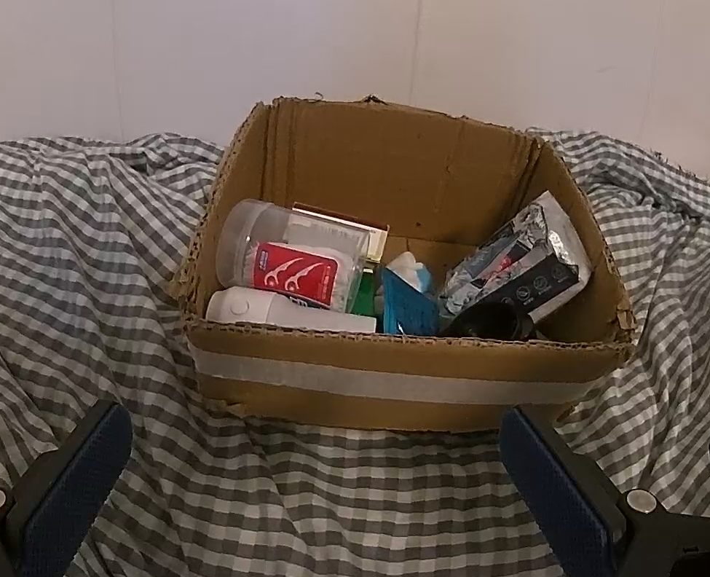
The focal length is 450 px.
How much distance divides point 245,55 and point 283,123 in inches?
7.59

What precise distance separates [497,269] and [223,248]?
0.191m

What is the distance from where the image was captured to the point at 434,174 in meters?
0.400

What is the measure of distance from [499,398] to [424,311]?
0.314ft

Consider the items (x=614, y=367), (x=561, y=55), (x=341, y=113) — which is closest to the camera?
(x=614, y=367)

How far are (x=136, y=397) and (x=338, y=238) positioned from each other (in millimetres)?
176

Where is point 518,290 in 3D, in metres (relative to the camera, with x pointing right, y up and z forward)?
(0.118, -0.002, 0.306)

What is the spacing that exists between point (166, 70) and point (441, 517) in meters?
0.540

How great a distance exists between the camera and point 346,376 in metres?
0.239

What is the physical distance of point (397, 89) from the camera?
513 millimetres

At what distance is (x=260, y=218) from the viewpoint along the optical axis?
269 millimetres

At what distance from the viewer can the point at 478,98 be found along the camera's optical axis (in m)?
0.525

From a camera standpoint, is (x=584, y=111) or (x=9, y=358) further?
(x=584, y=111)

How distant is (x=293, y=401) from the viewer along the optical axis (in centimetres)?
26.3

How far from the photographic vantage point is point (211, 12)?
0.425 metres

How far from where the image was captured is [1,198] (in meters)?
0.328

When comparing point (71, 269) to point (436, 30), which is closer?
point (71, 269)

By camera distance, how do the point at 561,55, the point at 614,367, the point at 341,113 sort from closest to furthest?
the point at 614,367 < the point at 341,113 < the point at 561,55

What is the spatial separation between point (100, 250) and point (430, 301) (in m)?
0.280

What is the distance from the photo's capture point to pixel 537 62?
49.2cm

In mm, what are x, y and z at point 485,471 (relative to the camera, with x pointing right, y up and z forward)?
(97, -135, 301)

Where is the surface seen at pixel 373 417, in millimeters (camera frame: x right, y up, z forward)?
(12, -82, 278)
